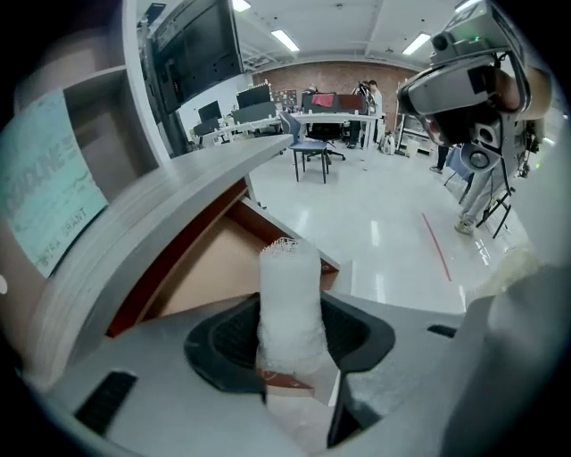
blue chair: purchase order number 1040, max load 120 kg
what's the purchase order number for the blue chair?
1040

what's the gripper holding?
a whitish, bubble-wrap-looking bundle

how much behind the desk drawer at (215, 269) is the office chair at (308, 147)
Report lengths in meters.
approximately 1.18 meters

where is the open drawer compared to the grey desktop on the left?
the open drawer is under the grey desktop.

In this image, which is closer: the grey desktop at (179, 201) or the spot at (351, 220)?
the grey desktop at (179, 201)

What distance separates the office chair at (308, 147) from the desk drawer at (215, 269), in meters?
approximately 1.54 meters

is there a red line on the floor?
yes, there's a red line on the shiny white floor.

